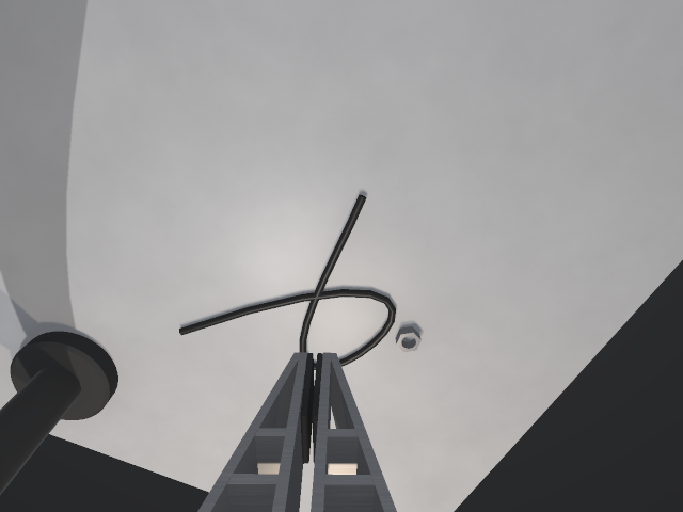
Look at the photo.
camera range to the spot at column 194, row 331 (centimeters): 39.9
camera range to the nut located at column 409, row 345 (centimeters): 40.1
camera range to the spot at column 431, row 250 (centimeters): 36.9
